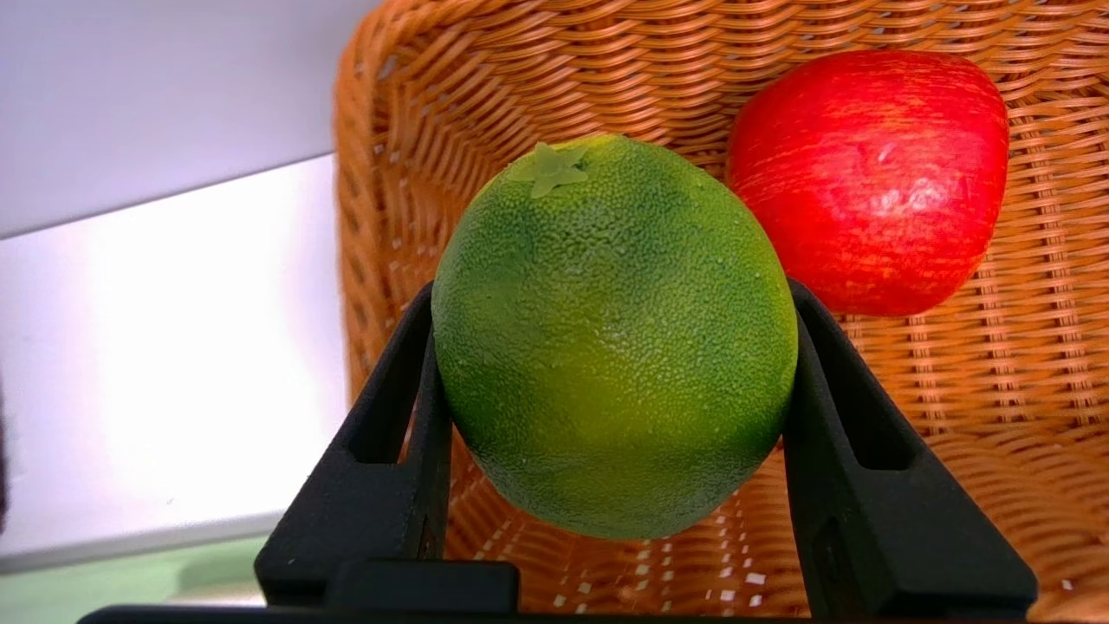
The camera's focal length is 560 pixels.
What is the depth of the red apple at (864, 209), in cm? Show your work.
Real span ~ 7.2 cm
Edge pixels: (858, 313), (874, 51)
Span in pixels = sqrt((874 - 858)**2 + (313 - 51)**2) = 262 px
Depth = focal length * real span / span in pixels = 560 * 7.2 / 262 = 15.4 cm
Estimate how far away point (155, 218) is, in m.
0.288
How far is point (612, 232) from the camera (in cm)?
8.2
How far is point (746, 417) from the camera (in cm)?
8.7
